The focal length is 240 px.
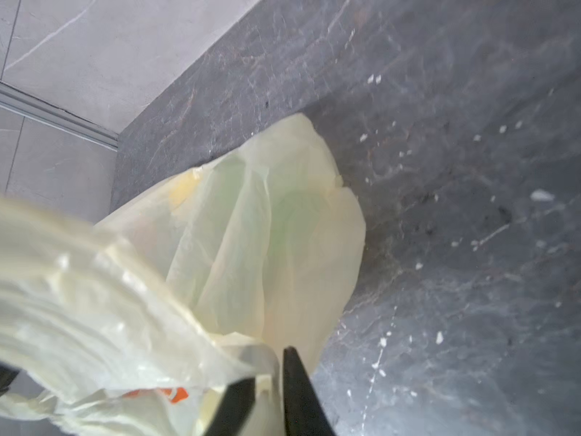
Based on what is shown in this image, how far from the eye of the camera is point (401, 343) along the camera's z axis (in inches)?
7.36

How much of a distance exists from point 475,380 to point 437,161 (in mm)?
138

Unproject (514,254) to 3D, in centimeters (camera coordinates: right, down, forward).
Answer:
(13.7, 2.1, 16.3)

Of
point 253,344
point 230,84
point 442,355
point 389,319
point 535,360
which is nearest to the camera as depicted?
point 253,344

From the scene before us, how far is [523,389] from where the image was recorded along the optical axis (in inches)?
5.96

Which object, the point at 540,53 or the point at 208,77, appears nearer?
the point at 540,53

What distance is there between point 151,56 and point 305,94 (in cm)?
37.8

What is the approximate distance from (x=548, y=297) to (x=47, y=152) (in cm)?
86.3

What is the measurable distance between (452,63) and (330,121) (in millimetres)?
102

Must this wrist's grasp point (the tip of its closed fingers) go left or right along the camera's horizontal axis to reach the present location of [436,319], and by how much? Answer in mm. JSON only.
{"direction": "right", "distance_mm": 109}

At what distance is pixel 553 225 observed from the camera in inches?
6.18

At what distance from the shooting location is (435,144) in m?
0.198

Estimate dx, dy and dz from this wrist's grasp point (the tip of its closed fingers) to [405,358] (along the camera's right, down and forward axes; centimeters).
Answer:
(9.1, 4.5, 9.0)

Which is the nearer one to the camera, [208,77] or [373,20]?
[373,20]

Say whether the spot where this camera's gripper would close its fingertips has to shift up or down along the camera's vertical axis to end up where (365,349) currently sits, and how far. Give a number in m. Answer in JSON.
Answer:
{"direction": "down", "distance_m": 0.047}

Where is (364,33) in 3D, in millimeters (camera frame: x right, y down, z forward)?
(72, -172, 250)

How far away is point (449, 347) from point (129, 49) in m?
0.621

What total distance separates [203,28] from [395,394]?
0.539 metres

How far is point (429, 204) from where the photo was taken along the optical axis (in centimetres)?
19.3

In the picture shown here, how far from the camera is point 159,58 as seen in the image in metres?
0.460

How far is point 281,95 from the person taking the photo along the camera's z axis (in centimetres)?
30.0

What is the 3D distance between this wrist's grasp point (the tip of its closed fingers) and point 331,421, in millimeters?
157

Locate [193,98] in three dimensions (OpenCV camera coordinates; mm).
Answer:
(-177, -200, 423)

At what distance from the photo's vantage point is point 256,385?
0.083m

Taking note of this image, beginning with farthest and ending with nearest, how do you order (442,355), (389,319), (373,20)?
(373,20) > (389,319) > (442,355)

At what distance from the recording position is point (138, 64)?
467 millimetres

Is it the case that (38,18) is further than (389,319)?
Yes
